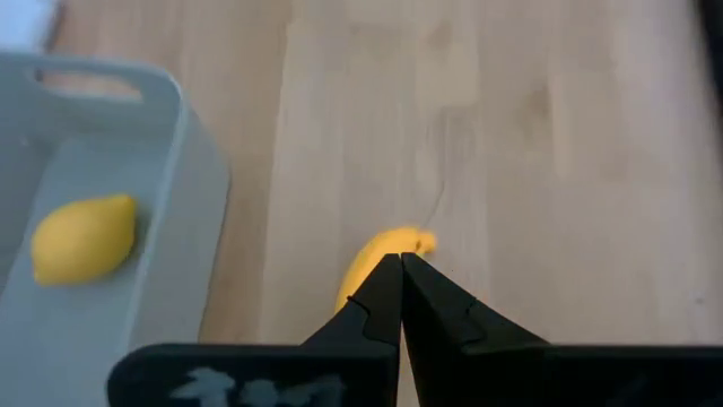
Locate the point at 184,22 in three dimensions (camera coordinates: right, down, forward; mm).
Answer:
(-131, -133, 266)

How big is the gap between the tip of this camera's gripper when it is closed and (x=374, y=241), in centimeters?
9.0

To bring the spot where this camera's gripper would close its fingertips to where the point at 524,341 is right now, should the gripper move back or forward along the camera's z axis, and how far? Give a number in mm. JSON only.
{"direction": "back", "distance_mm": 53}

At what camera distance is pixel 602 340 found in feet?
0.670

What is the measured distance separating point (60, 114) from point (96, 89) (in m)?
0.050

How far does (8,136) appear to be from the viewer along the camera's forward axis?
0.667ft

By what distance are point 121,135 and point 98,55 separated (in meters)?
0.076

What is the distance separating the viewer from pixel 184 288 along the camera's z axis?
0.599 ft

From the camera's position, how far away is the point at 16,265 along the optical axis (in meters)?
0.218

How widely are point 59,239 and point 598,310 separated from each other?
294mm

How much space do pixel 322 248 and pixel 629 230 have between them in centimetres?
18.8

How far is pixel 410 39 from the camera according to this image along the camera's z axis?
0.852ft

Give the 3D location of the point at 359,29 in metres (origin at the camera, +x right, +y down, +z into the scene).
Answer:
(-0.002, -0.125, 0.262)

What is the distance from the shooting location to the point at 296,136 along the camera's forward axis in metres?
0.240

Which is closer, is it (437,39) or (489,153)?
(489,153)

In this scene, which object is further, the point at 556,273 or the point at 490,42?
the point at 490,42

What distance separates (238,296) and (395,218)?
104 mm

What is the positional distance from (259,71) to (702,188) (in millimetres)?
298

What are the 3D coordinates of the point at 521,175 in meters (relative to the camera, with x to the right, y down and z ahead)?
(0.101, -0.018, 0.231)

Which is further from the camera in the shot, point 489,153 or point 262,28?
point 262,28

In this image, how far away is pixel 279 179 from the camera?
0.762 feet

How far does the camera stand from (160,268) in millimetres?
155

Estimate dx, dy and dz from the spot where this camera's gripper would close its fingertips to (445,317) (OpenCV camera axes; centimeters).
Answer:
(0.4, 0.2, -4.4)

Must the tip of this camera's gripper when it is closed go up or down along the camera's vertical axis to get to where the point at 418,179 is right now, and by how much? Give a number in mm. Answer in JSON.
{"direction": "up", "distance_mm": 34}

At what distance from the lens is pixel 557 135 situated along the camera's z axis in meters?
0.238
